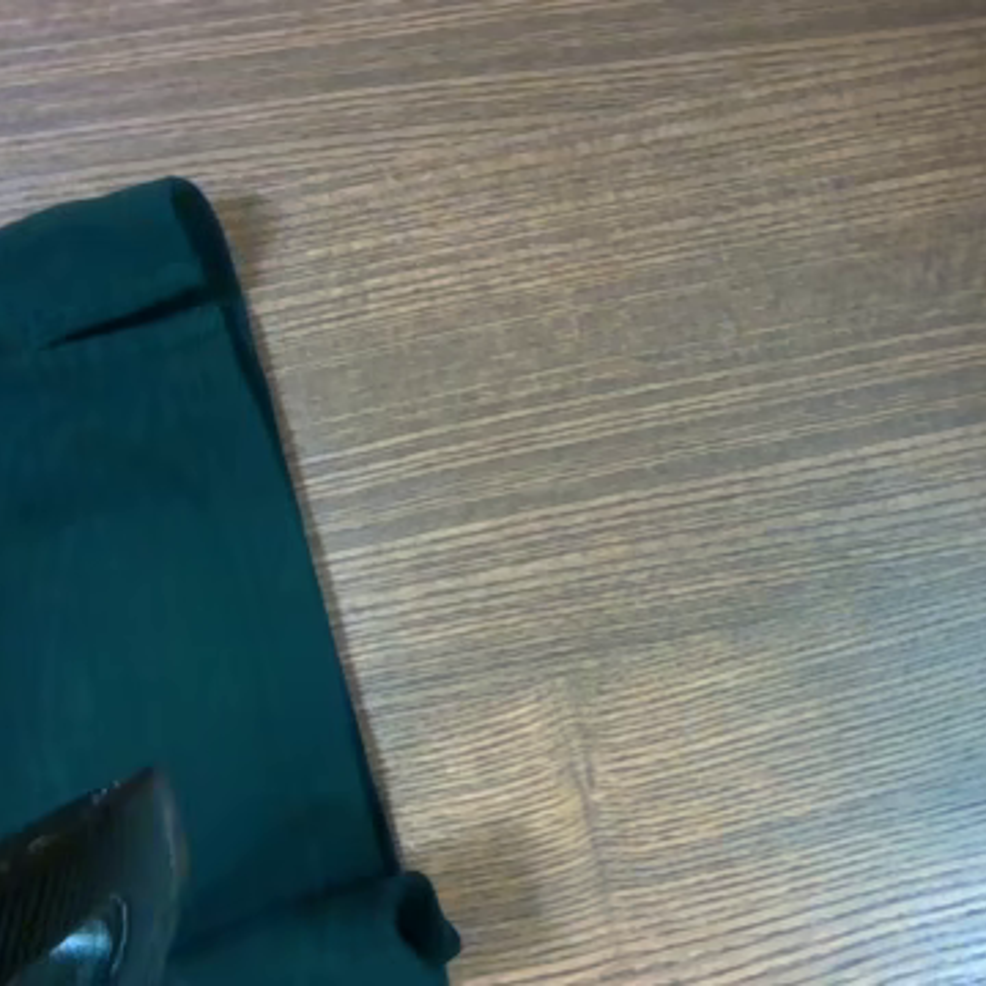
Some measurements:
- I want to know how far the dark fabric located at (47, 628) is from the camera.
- 8.8 in
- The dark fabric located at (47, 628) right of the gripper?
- nope
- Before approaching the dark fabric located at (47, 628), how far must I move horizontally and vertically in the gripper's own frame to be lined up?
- left by 5.8 in, then down by 2.1 in
